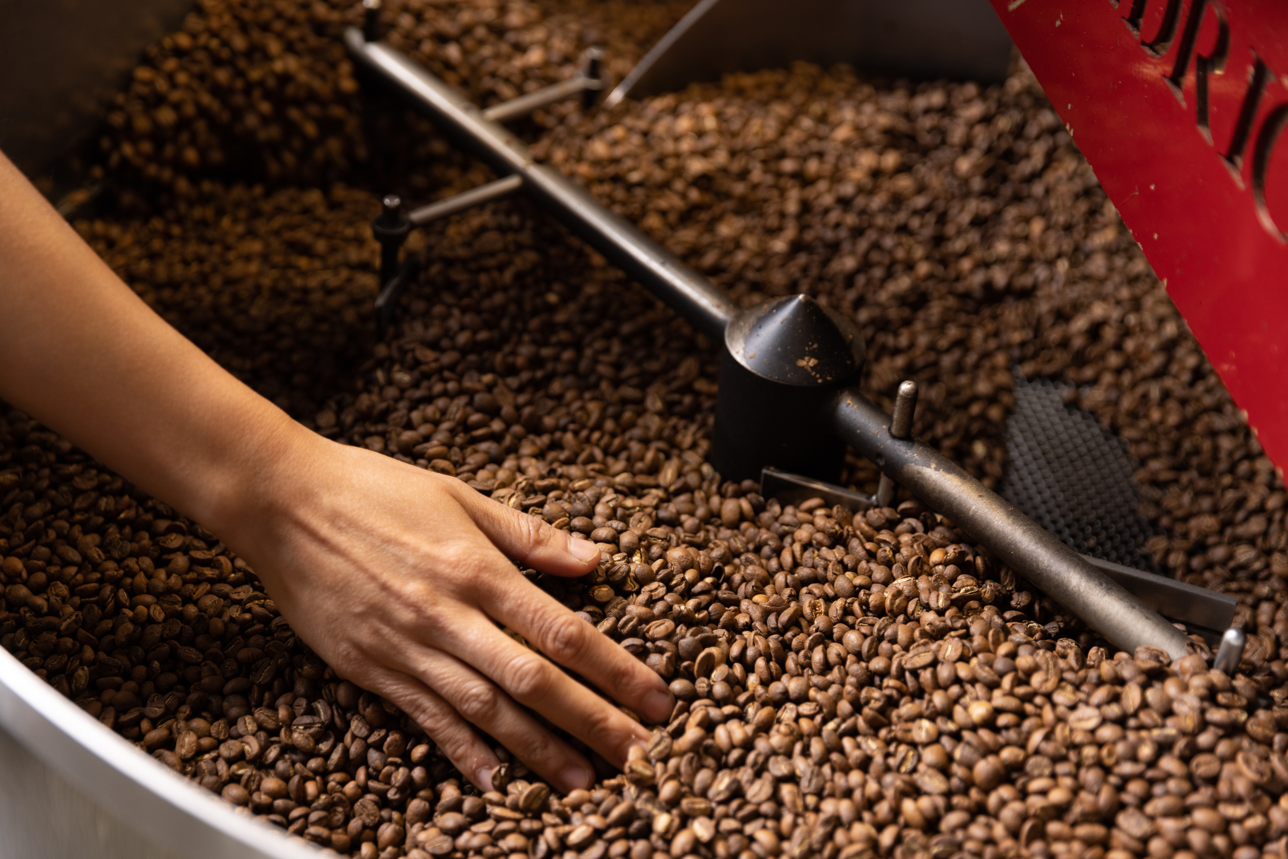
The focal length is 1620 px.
Estimate the true distance between the metal stirring arm seen at (820, 402) and the metal pin seen at (898, 431). A rough figure will do.
=> approximately 47 millimetres
Depth reading at the metal stirring arm seen at (820, 402)? A rough figure will do.
=> approximately 812 millimetres
For this image, determine the depth of the metal pin seen at (898, 431). A rough figure will do.
=> approximately 783 millimetres
